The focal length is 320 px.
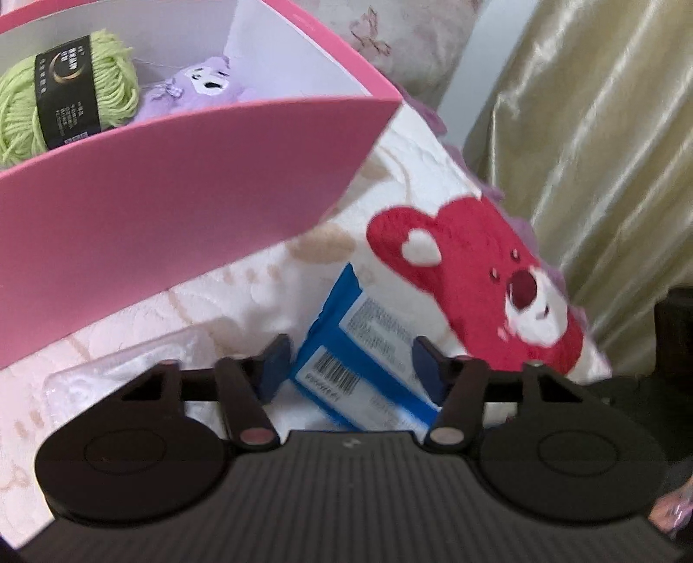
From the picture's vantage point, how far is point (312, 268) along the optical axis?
212mm

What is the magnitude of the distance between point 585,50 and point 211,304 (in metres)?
0.70

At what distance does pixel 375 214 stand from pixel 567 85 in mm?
532

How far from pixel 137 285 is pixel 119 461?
11.4 centimetres

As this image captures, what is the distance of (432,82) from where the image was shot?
44.7cm

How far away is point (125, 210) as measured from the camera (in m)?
0.09

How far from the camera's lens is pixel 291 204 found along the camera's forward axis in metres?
0.17

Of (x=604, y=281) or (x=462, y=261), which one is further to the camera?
(x=604, y=281)

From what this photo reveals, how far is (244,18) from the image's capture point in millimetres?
197

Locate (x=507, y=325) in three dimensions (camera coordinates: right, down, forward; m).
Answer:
(0.137, 0.040, 0.261)

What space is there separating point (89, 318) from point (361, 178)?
228 mm

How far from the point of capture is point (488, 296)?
0.873ft

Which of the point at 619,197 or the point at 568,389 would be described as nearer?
the point at 568,389

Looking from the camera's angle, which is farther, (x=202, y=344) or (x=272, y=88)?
(x=272, y=88)

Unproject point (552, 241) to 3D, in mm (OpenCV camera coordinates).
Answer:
(458, -86, 638)

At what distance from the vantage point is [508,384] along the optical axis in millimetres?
84

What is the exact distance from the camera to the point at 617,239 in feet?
1.72

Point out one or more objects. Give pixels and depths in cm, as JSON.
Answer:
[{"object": "pink box", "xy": [173, 186], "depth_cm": 10.1}, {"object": "curtain", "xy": [606, 143], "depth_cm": 46.1}]
